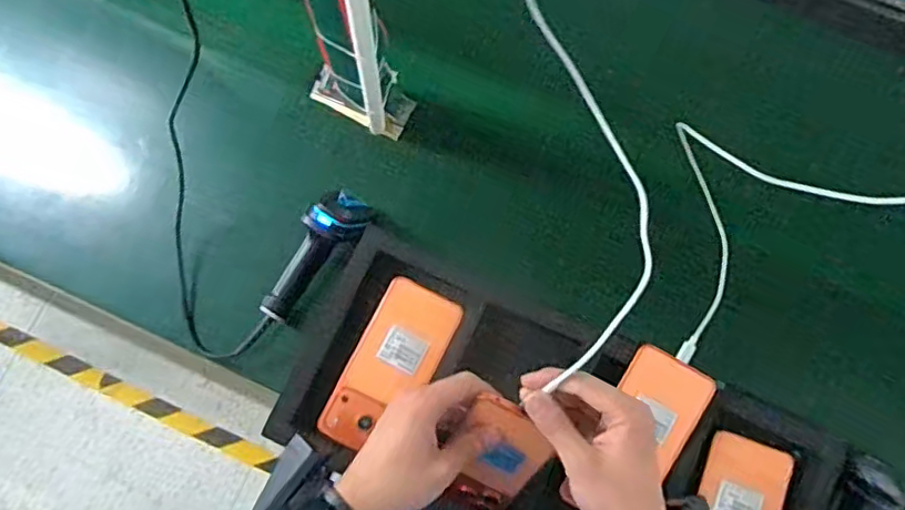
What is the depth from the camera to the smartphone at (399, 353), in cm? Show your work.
Edge pixels: (431, 291), (347, 447)
Real span parallel to the image plane ≈ 16.9 cm
Span in pixels = √((431 − 347)² + (447 − 291)²) = 177 px
Focal length ≈ 660 px
Depth = focal length × real span / span in pixels = 660 × 16.9 / 177 = 63.0 cm
